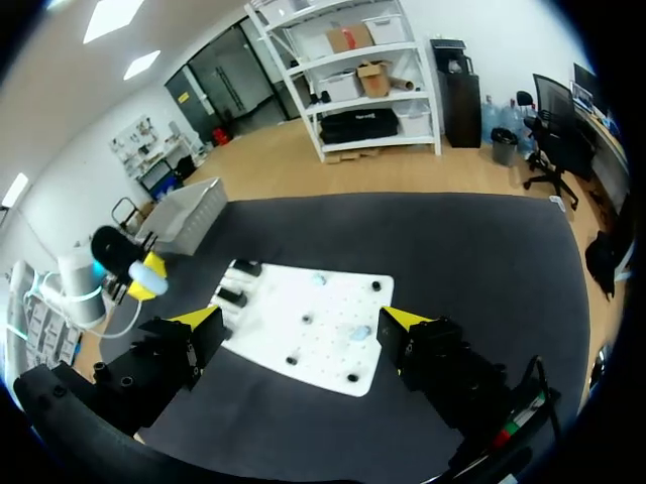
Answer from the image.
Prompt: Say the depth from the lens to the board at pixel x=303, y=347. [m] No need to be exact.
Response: around 0.25 m

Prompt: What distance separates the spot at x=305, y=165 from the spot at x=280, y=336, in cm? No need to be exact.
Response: around 203 cm

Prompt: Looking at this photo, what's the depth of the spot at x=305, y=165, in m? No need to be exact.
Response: around 2.11 m

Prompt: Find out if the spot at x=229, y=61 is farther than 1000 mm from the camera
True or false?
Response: true

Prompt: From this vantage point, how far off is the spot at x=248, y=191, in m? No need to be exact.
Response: around 2.19 m

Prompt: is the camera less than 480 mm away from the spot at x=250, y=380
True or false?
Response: true

